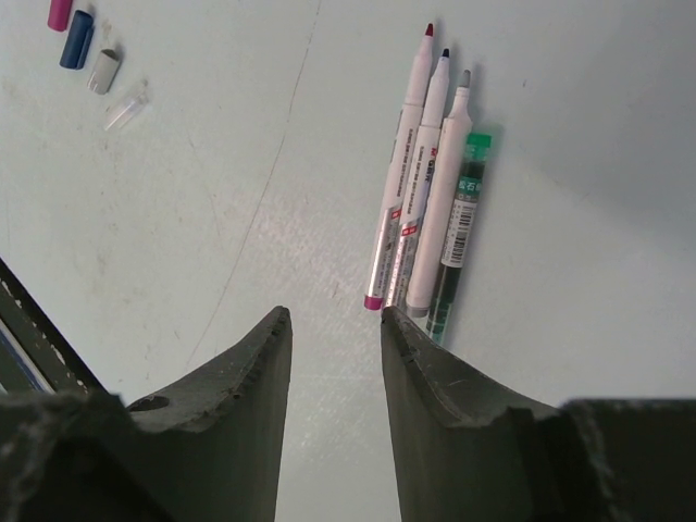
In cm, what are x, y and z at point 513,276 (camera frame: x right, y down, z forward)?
(7.3, 0.7, 20.8)

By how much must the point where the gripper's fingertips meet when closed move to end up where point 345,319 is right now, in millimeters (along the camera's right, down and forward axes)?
(3, 14, 108)

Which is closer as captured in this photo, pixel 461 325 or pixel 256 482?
pixel 256 482

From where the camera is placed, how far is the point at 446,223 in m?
0.212

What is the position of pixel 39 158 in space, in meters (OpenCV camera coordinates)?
(-0.259, -0.086, 0.384)

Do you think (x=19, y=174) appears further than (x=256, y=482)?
Yes

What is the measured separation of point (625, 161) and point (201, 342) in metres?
0.269

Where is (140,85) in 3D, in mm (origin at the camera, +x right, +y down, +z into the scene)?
(-137, -116, 305)

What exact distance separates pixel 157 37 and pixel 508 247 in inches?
9.76

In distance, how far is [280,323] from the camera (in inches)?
5.07

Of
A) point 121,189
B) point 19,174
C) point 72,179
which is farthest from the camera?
point 19,174

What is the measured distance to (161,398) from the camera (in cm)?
7.8

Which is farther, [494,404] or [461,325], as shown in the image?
[461,325]

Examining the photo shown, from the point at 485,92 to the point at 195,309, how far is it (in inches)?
8.99

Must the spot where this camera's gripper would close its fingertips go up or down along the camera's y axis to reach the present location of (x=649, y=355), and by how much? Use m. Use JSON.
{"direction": "down", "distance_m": 0.019}

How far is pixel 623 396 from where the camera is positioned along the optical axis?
19.5 cm

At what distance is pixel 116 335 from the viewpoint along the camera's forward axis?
1.230 feet

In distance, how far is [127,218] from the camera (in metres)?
0.339

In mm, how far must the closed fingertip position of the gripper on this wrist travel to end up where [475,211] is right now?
93

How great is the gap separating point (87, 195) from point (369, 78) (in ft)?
0.838

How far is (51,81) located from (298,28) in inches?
9.32

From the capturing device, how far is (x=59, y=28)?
0.329 m

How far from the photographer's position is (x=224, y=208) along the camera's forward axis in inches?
11.33

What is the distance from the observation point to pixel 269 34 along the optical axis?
248 millimetres

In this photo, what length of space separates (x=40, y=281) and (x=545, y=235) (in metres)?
0.432

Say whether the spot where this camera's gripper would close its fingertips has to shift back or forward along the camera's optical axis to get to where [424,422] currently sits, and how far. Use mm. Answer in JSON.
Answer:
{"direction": "back", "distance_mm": 75}

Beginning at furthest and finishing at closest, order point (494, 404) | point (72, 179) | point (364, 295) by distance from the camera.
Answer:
1. point (72, 179)
2. point (364, 295)
3. point (494, 404)
